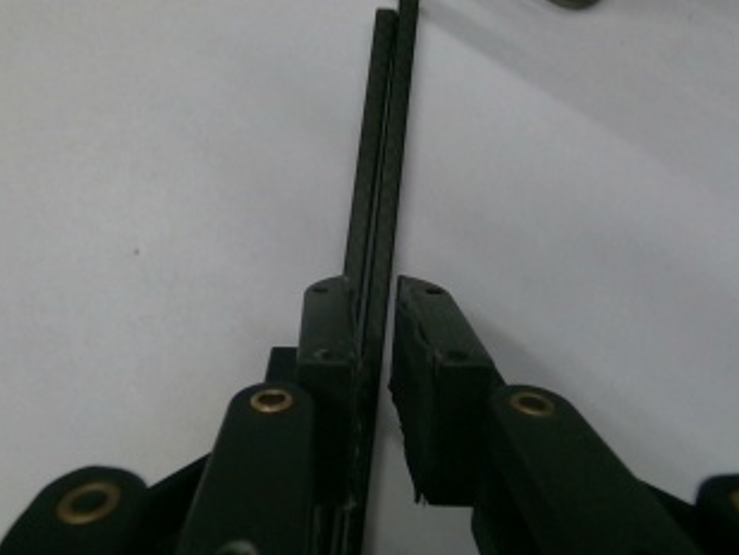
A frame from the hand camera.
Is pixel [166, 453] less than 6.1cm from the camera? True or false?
False.
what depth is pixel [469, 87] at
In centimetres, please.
15.4
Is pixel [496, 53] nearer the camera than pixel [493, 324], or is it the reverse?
pixel [493, 324]
